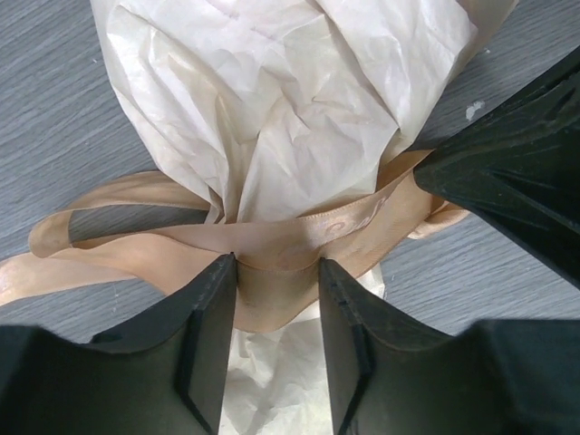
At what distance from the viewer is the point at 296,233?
142 mm

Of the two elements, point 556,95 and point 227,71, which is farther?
point 227,71

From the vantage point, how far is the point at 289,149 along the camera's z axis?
0.462 ft

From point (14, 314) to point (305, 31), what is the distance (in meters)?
0.239

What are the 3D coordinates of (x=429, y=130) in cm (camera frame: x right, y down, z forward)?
(7.0, -4.4, 19.7)

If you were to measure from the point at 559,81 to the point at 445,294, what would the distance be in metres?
0.133

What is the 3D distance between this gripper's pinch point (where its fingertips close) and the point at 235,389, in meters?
0.054

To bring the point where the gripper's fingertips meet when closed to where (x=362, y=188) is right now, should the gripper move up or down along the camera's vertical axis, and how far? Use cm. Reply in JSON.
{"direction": "up", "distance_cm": 2.9}

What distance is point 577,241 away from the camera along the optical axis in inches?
4.71

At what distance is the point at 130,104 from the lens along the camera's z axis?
0.156m

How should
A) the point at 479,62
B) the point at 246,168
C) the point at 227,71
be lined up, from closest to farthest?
the point at 227,71
the point at 246,168
the point at 479,62

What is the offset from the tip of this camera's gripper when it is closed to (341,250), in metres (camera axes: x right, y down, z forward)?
(0.026, -0.006, 0.005)

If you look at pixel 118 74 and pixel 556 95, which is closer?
pixel 556 95

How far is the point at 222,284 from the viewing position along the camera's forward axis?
0.117m

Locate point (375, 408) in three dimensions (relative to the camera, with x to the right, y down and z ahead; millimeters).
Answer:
(13, 28, 58)

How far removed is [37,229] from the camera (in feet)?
0.688

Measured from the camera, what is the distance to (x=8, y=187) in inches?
8.56

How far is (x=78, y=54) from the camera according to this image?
0.200 metres

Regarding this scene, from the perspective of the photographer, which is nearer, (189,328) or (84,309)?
(189,328)

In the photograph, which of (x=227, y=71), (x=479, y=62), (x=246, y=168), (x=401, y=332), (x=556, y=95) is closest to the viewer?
(x=401, y=332)

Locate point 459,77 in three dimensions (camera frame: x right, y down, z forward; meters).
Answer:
(0.083, -0.068, 0.191)

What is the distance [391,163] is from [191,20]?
9.0 centimetres

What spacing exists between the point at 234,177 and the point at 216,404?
80 mm

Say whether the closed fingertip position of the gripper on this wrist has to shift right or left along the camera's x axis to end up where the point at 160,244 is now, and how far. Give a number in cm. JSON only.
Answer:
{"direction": "left", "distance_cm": 5.5}

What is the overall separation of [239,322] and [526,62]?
0.180 meters

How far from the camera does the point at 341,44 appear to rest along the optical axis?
12.1 cm

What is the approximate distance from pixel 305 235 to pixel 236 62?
63 mm
